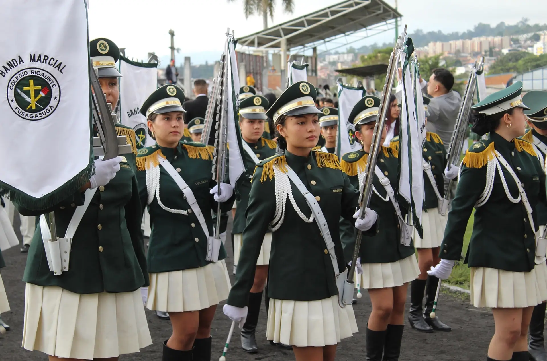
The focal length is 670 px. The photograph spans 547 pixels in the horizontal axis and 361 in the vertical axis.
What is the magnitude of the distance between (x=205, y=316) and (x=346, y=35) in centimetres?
3433

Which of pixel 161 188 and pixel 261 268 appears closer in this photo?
pixel 161 188

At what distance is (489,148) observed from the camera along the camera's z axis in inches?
189

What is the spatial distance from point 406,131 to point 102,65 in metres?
2.08

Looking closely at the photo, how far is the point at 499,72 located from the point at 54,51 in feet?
267

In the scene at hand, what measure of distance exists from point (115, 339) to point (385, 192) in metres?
2.56

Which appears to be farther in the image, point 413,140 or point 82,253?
point 413,140

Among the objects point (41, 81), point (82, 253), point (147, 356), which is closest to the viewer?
point (41, 81)

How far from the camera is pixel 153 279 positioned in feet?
16.3

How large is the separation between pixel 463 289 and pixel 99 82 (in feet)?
19.7

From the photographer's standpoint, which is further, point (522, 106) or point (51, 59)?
point (522, 106)

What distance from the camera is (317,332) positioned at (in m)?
3.91

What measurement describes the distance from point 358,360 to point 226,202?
1884 mm

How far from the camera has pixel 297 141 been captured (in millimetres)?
4074

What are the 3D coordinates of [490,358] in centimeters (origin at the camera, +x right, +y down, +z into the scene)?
(151, 124, 471)

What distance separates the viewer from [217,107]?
17.3 feet

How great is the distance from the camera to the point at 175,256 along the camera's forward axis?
193 inches

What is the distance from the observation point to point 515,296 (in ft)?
15.3

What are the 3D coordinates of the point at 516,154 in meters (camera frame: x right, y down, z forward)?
(1.76, -0.19, 4.89)

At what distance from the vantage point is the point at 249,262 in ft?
12.9

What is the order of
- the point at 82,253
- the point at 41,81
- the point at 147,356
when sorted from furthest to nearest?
1. the point at 147,356
2. the point at 82,253
3. the point at 41,81

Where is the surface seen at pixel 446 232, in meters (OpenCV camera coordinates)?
(1.26, 0.38, 4.93)

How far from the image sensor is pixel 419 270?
546 cm
